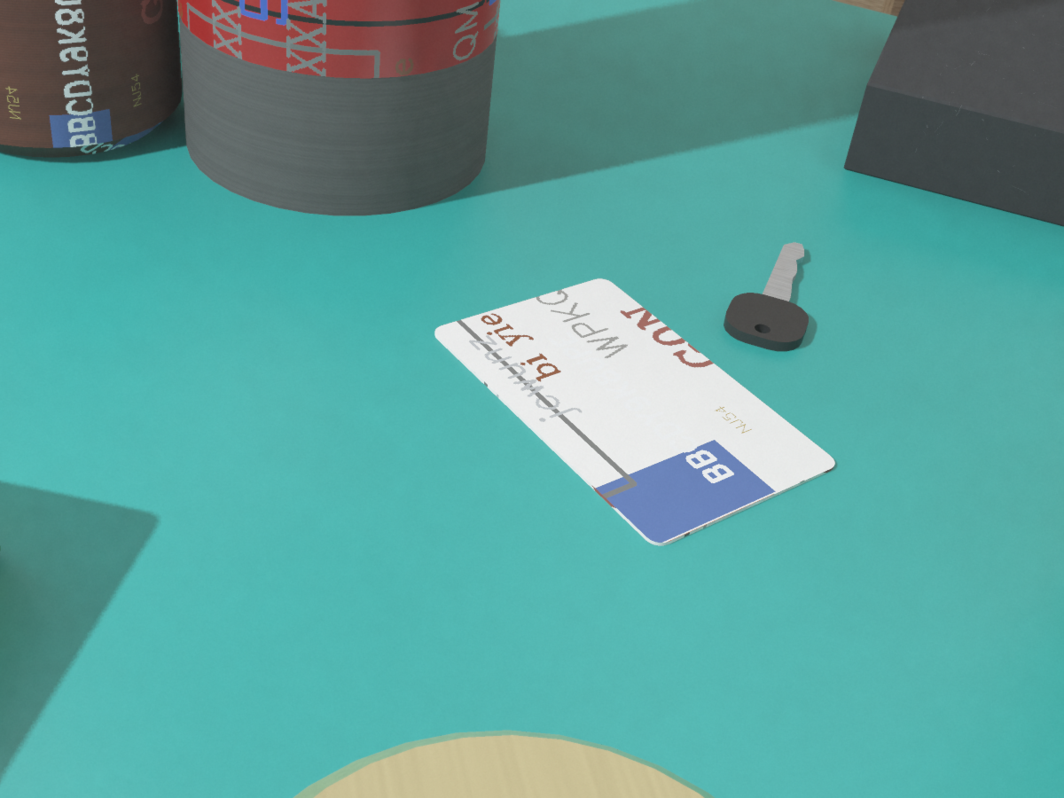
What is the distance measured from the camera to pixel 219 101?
346mm

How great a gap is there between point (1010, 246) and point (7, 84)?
0.283m

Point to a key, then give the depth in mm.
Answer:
[770,309], 336 mm

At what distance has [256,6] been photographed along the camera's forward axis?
323 millimetres

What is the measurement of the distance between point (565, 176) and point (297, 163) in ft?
0.274

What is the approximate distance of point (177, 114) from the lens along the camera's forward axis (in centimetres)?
39.3

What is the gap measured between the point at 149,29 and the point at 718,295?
0.170m

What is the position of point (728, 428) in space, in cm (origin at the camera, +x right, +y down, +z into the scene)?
(4.5, 0.7, 29.7)

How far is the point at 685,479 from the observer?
0.923 feet

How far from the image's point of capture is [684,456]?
11.32 inches

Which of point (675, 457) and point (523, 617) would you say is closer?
point (523, 617)

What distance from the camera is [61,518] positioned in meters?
0.253

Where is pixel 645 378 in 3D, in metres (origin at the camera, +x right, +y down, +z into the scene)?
(0.027, -0.005, 0.309)

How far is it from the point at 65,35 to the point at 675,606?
21.8 cm

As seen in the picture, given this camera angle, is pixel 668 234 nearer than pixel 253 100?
No

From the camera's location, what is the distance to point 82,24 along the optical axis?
13.36 inches

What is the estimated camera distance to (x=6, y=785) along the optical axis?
20.5 centimetres

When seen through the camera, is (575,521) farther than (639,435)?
No
